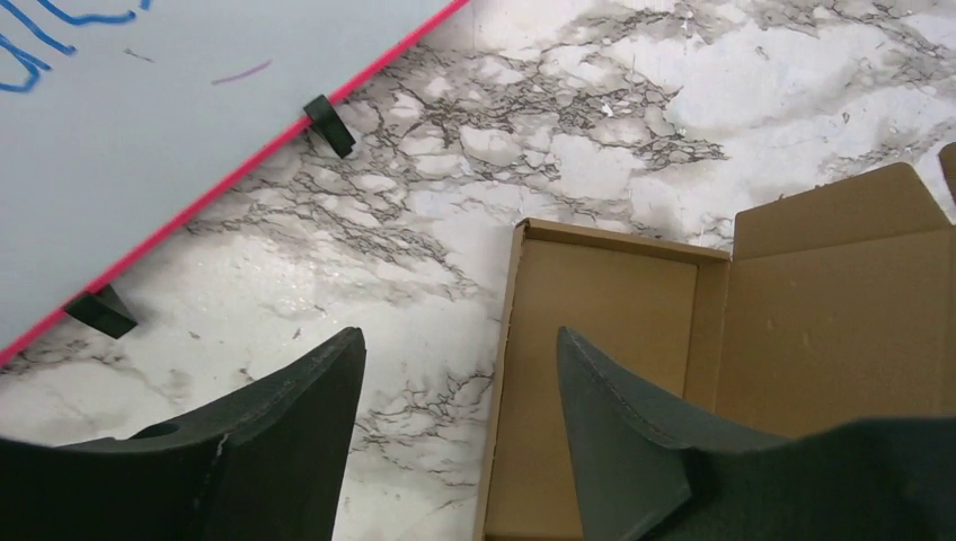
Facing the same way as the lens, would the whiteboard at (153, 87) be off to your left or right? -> Left
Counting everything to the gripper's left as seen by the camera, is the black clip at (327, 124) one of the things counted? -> Yes
